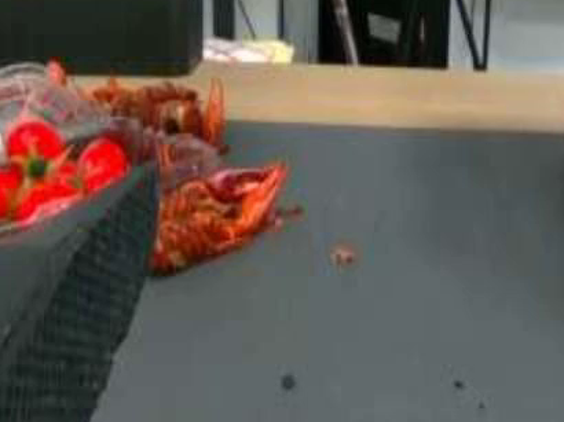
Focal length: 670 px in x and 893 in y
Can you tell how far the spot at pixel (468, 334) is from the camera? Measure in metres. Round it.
0.28
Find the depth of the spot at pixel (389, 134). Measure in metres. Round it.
0.54
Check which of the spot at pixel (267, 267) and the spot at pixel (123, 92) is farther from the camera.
spot at pixel (123, 92)
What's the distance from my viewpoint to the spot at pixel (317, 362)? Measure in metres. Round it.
0.27
